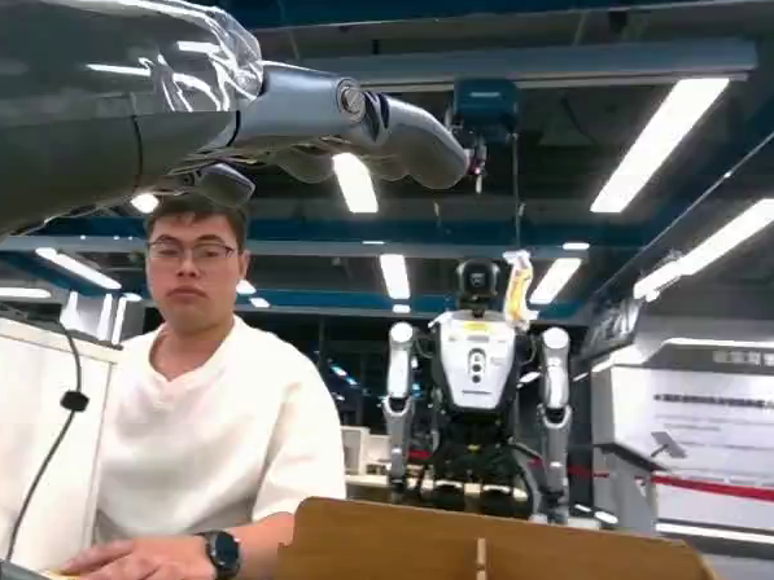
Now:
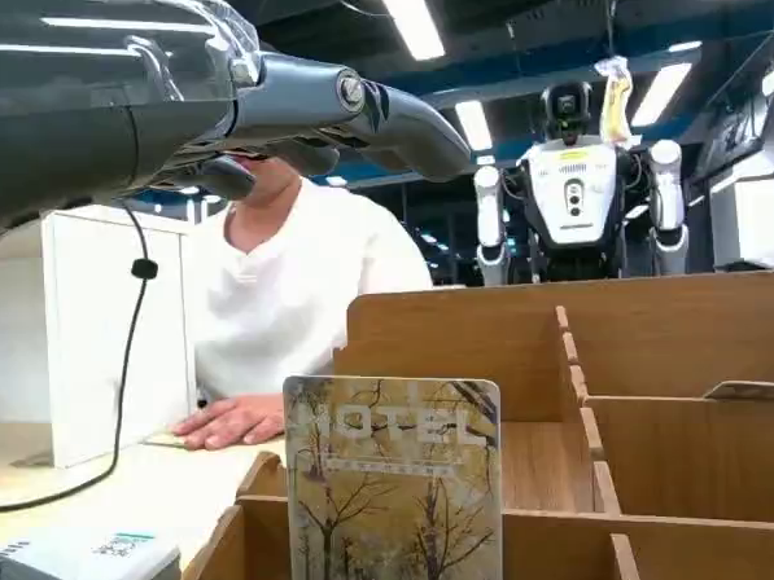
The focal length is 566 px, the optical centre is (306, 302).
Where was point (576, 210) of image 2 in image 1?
[477, 377]
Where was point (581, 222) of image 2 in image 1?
[481, 389]
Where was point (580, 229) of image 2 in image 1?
[479, 396]
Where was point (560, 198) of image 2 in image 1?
[464, 364]
